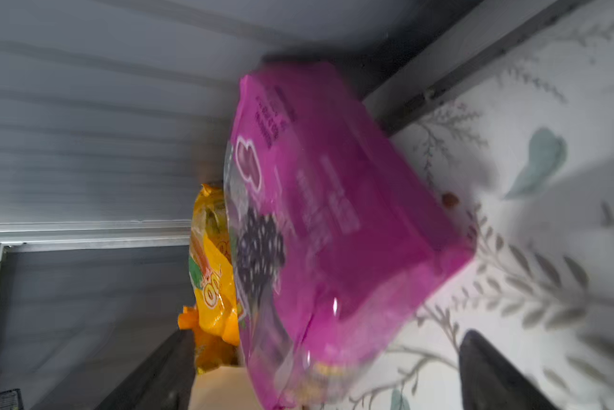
- After rotating the frame by 180°, which direction from the yellow packet at (208, 250), left or right, would you look to find the pink-purple packet at (347, 244)?
A: right
B: left
- B
- Is nudging the yellow packet at (208, 250) to the left in the camera frame the way to close the gap between it and the gripper?
A: no
B: yes
- A
